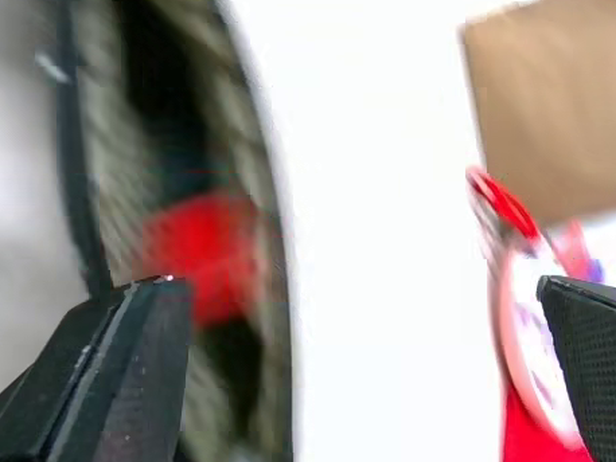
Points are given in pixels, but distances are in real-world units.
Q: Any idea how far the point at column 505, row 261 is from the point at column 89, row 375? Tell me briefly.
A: I'd say 464 mm.
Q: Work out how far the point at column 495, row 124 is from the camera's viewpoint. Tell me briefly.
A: Depth: 525 mm.
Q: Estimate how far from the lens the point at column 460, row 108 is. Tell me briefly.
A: Depth: 518 mm.
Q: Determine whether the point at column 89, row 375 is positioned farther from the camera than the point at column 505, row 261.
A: no
